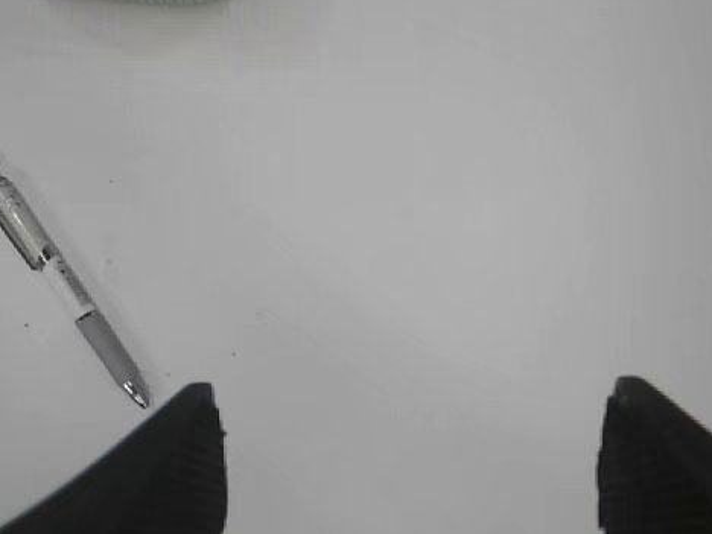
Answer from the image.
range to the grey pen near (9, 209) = 38.1 centimeters
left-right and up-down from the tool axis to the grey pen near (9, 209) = left: 19.7 centimeters / down: 6.8 centimeters
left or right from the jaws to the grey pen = left
